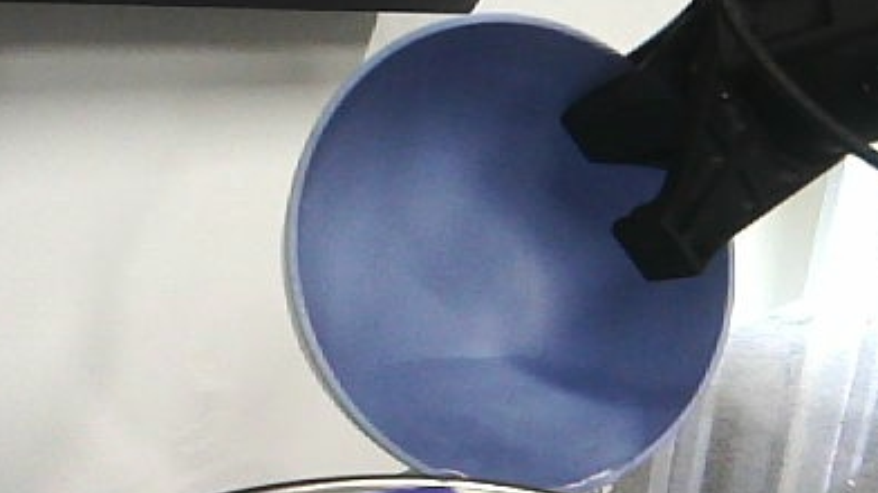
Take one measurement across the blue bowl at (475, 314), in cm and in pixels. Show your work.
Physical size ≈ 14.6 cm
Opposite edges: (384, 51), (609, 477)
Size in pixels = sqrt((609 - 384)^2 + (477 - 51)^2) = 482 px
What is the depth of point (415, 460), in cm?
31.9
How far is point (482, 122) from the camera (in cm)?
36.8
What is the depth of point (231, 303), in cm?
55.0
